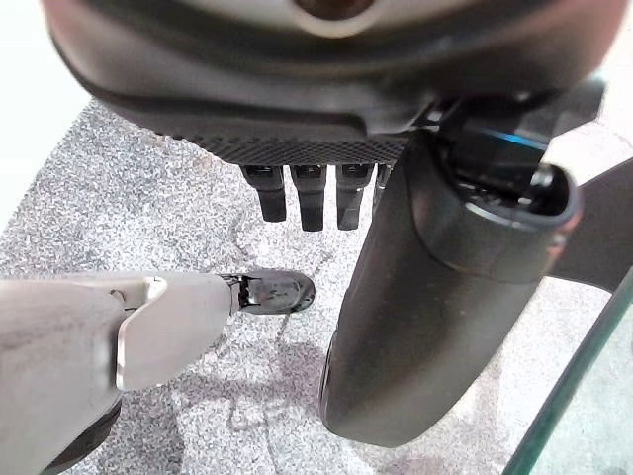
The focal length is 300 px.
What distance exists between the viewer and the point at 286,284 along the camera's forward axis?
18.58 inches

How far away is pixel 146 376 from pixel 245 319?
33.1 cm

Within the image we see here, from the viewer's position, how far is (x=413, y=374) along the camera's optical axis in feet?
0.220

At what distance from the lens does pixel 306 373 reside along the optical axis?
48.1 centimetres

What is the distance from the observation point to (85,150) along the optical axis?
18.38 inches

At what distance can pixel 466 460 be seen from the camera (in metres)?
0.489

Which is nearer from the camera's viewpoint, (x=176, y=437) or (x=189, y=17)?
(x=189, y=17)

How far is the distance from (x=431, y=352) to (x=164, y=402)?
20.11 inches

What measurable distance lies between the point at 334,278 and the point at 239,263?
0.160m

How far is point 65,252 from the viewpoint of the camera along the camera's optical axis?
0.442m

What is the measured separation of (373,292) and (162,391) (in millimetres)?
506

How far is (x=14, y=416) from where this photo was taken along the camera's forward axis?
0.080 m

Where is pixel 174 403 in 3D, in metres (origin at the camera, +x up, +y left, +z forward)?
(-0.229, 0.233, 0.448)

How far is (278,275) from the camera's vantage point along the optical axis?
47.6 cm

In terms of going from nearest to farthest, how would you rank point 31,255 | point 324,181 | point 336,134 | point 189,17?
point 189,17 < point 336,134 < point 324,181 < point 31,255

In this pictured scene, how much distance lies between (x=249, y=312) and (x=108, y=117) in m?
0.390

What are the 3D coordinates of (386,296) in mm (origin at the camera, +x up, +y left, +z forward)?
(-9, -12, 60)

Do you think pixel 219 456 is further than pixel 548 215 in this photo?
Yes

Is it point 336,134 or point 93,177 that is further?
point 93,177

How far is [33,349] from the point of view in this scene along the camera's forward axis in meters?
0.091

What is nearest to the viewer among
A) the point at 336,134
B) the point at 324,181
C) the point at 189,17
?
the point at 189,17

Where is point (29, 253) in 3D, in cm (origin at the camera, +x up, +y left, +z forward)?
(-0.4, 44.2, 43.3)

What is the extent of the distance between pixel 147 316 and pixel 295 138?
14.2 cm
